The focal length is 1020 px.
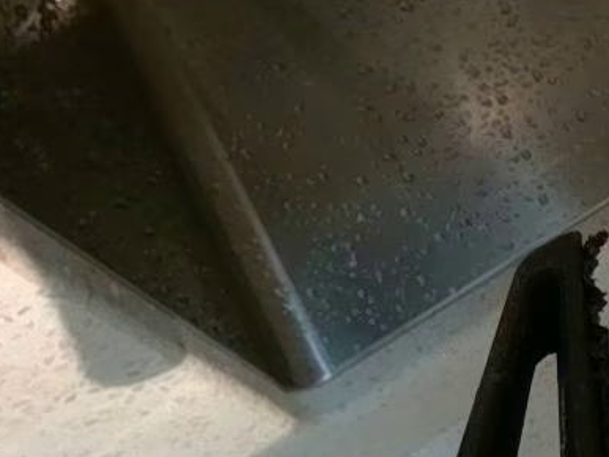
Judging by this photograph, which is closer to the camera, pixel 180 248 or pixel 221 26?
pixel 180 248

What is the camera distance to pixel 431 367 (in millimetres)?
382

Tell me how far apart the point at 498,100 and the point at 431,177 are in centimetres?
4.0

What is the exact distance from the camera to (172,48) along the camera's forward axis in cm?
44.0

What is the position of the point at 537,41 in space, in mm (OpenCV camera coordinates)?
(92, -74, 399)

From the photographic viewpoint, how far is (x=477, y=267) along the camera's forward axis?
1.252 ft

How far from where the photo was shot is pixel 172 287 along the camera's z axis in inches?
11.98

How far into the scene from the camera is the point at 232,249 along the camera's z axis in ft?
1.315

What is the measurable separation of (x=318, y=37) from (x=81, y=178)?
0.166 meters

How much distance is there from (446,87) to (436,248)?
6.6cm

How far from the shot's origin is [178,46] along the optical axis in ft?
1.442

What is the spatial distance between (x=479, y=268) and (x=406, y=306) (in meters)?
0.031

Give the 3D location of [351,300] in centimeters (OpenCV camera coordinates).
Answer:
(1.9, 2.7, 39.0)

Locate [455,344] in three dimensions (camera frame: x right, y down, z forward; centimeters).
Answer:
(5.6, 4.3, 37.7)

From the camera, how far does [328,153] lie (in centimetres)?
41.1

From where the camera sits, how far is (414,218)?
1.294 ft

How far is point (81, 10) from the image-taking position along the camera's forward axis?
1.302 ft

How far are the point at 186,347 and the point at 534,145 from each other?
170mm
